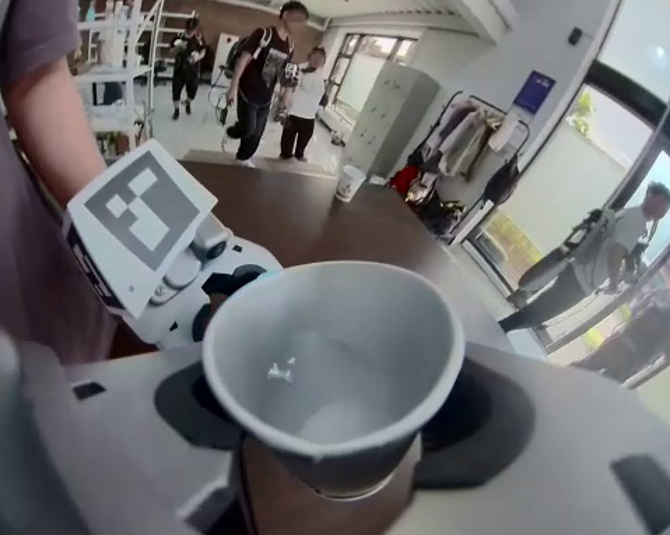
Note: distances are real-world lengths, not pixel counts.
pixel (386, 94)–pixel (357, 123) distance = 0.73 m.
pixel (448, 292) camera depth = 0.51 m.
pixel (472, 99) camera range = 1.53 m.
pixel (472, 99) ↔ pixel (413, 166) distance = 1.03 m.
direct distance pixel (486, 256)–pixel (448, 292) = 2.31 m.
